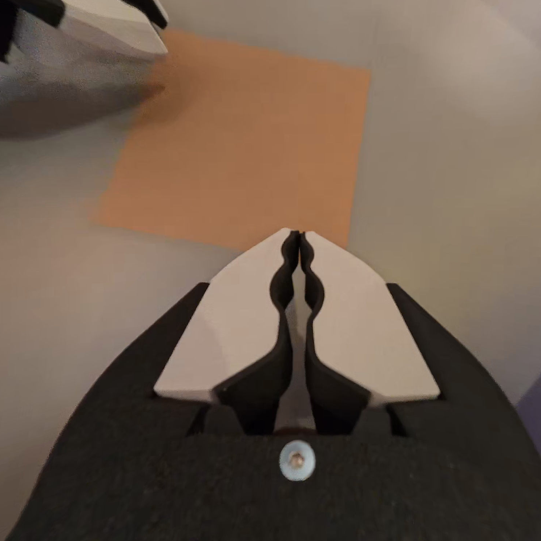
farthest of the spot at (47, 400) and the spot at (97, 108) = spot at (97, 108)
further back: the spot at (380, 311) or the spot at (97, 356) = spot at (97, 356)
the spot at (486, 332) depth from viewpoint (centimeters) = 16.5
